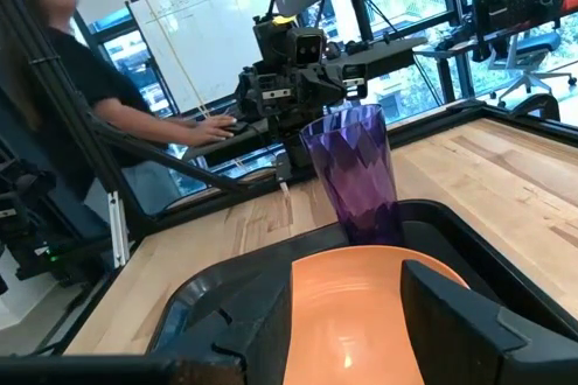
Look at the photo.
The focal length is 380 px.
- The cup at (352, 169): still ahead of the fingertips after they advance 500 mm in the direction they face? Write 1 for yes and 0 for no.
- 0
- How far should I advance the hand so its fingertips are level with the plate at (342, 343)? Use millimetres.
- The plate at (342, 343) lies ahead of the gripper tips, along the gripper axis, by 172 mm.
- Determine whether the gripper is lined up with the cup at (352, 169) to a tolerance of 37 mm. Write 1 for yes and 0 for no.
- 0
- Q: Based on the wrist camera image, which vertical direction must the end effector shift to point directly at the plate at (342, 343)?
- Pointing the TCP at the plate at (342, 343) means moving it in the image down.
